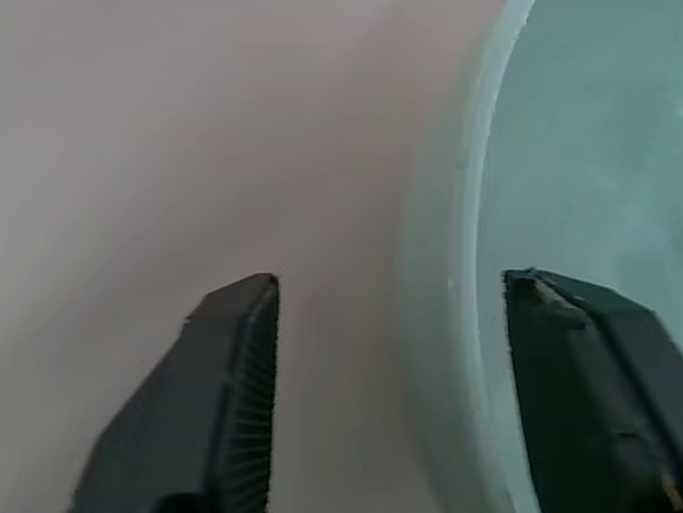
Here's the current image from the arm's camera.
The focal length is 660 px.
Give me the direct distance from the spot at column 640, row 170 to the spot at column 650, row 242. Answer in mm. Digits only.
15

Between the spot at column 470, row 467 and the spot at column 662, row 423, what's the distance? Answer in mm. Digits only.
26

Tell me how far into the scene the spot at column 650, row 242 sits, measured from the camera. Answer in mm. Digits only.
138

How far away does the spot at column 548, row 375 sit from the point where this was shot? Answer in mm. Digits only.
78

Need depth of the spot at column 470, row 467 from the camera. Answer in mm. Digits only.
81

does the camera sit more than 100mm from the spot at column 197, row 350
No

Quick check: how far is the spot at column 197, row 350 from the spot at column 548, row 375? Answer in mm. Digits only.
41

